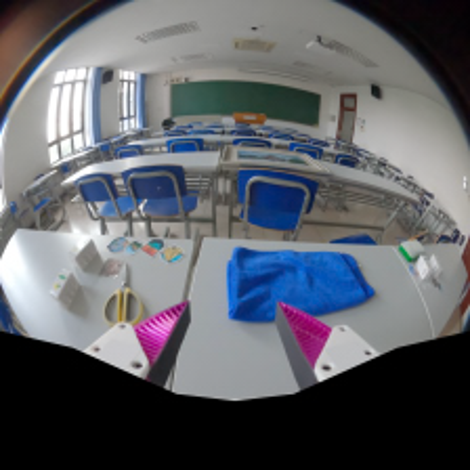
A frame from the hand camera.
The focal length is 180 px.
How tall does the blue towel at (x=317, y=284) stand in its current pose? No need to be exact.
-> 3 cm.
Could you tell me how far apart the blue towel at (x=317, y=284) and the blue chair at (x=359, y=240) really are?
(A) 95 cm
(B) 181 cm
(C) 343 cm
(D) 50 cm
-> A
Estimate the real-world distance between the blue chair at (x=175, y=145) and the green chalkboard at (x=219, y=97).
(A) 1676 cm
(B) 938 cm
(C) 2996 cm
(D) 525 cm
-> D
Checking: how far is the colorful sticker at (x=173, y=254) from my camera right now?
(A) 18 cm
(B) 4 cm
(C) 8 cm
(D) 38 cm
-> D
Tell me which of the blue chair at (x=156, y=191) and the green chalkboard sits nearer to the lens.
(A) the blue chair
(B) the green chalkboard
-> A
